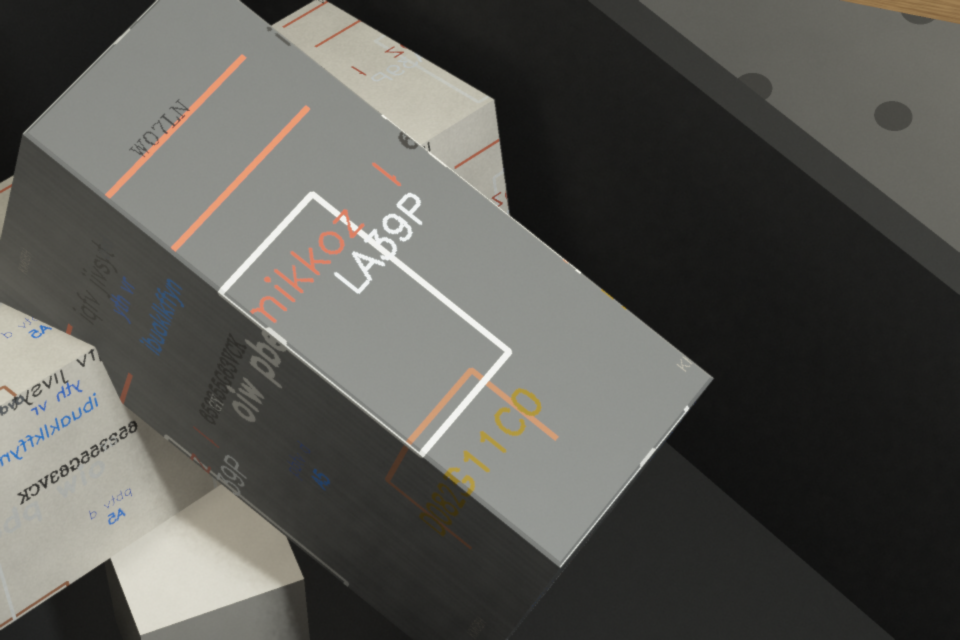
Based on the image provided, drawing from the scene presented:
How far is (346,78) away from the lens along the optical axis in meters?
0.88

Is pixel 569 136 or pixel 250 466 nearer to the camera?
pixel 250 466

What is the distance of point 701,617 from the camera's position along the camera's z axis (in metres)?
0.90

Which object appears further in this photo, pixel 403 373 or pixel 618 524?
pixel 618 524

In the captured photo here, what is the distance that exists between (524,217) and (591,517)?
8.07 inches

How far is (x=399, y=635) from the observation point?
0.89 m

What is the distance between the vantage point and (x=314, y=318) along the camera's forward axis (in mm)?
732

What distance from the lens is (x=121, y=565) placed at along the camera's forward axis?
842mm

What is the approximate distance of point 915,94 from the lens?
1014 mm

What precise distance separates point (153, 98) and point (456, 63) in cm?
16.4

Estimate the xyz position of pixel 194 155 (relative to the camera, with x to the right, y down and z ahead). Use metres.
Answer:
(-0.067, -0.039, 0.742)

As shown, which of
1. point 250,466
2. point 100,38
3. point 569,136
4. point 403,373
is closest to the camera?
point 403,373

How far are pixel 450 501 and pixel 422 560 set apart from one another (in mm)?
38

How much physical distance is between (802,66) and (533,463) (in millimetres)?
326

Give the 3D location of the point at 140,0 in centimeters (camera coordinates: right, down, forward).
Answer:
(-10.2, -9.6, 94.8)

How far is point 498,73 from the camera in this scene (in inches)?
34.52

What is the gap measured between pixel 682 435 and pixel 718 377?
4.4 cm

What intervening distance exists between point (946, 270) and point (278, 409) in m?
0.17

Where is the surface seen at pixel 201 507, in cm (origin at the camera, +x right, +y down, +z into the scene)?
(-7.5, 5.1, 85.2)

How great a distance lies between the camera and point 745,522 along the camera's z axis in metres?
0.92

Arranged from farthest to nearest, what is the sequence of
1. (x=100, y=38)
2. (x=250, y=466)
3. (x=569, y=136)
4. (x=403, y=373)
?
(x=100, y=38), (x=569, y=136), (x=250, y=466), (x=403, y=373)

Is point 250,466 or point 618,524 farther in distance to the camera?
point 618,524

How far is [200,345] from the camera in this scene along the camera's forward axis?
0.76 metres
